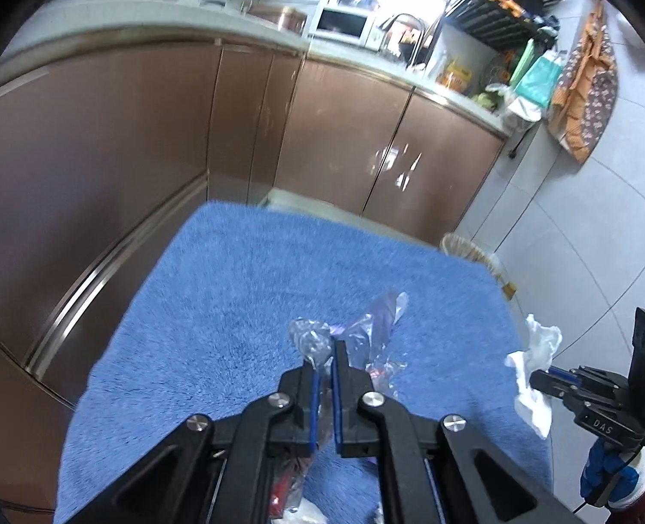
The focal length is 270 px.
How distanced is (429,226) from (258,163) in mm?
842

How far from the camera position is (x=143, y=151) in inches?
13.01

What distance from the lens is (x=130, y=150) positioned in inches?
11.66

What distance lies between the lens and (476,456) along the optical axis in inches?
1.80

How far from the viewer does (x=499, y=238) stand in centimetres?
96.5

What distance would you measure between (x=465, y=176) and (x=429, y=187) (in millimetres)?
179

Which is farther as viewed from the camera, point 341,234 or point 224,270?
point 341,234

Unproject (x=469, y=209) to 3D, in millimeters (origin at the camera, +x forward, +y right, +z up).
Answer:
(1093, 687, 254)

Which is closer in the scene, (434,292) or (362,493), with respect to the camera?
(362,493)

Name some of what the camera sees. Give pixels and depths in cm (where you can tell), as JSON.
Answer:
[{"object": "clear plastic wrapper", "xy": [355, 338]}, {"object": "blue mat", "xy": [227, 299], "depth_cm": 28.7}]

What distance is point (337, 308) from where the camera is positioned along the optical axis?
0.320 metres

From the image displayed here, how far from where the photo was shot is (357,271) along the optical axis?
378 millimetres

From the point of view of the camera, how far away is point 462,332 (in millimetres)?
344

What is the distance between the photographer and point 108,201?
29.0cm

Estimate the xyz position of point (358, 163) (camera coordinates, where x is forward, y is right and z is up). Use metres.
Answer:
(1.094, 0.156, 0.431)

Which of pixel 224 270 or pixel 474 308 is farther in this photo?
pixel 474 308

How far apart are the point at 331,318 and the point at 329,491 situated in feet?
0.634

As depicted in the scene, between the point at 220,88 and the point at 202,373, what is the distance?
0.552 metres
